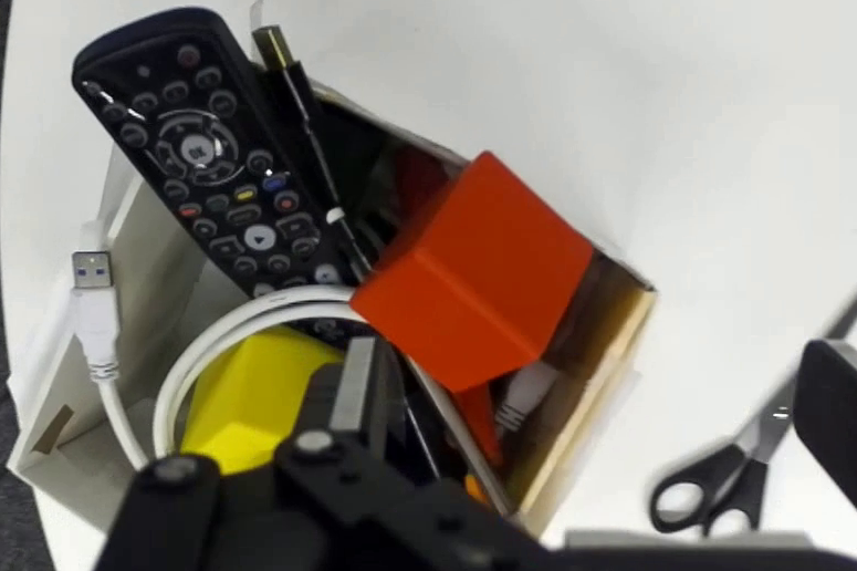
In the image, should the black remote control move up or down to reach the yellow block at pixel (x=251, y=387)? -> down
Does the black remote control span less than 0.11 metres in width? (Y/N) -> Y
